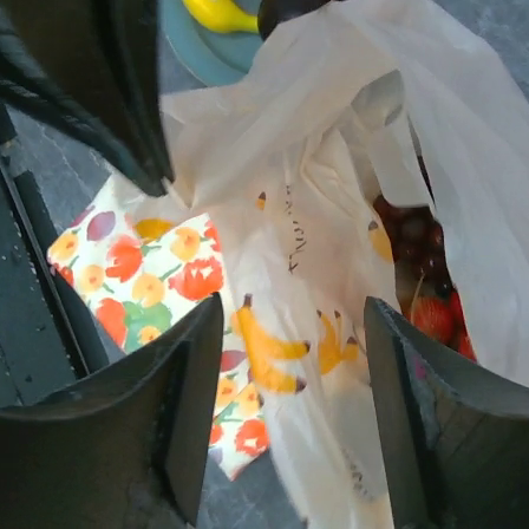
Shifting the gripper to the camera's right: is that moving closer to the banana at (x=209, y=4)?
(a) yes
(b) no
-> (b)
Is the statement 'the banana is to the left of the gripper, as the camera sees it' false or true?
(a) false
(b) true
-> (b)
